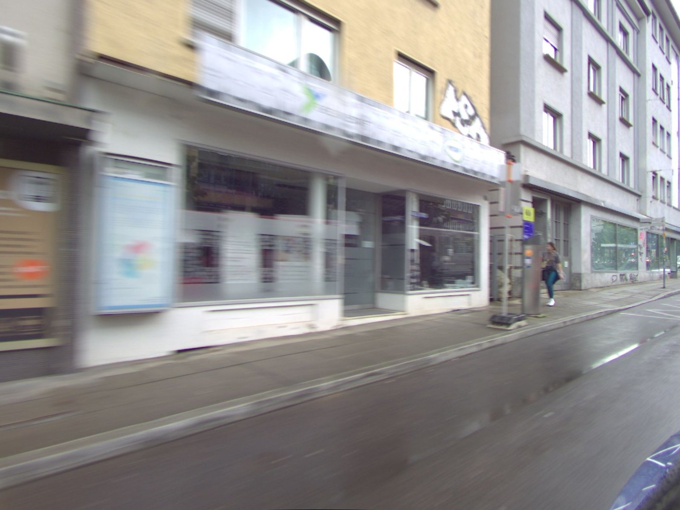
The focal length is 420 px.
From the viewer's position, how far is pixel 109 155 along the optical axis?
4783 millimetres

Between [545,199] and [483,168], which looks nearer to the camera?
[483,168]

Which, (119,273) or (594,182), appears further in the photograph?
(594,182)

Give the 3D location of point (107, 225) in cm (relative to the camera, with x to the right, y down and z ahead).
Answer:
(-271, -34, 480)

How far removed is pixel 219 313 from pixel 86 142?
2711 millimetres

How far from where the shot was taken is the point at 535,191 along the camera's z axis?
43.8 ft

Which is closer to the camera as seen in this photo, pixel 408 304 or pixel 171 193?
pixel 171 193

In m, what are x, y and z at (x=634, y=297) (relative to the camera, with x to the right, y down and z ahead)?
(9.43, 1.32, 13.99)

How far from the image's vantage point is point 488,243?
13550mm

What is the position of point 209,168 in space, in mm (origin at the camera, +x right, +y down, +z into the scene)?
(-1953, -1243, 6229)

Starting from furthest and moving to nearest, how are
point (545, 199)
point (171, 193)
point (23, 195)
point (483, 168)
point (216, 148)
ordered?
point (545, 199) → point (483, 168) → point (216, 148) → point (171, 193) → point (23, 195)

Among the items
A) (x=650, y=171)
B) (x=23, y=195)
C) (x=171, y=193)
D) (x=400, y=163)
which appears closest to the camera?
(x=23, y=195)

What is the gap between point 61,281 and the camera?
4.61 meters

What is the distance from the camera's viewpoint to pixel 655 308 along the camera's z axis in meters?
12.0

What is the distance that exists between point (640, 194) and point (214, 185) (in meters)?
22.9

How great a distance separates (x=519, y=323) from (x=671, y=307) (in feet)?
24.5

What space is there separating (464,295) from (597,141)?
12542 mm

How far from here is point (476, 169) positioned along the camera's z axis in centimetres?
964

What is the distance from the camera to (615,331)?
27.6ft

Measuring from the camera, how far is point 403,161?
29.2 feet

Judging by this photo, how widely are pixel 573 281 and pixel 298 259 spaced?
12397 millimetres

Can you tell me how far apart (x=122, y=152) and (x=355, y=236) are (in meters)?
6.10

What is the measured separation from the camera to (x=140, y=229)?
5053 millimetres
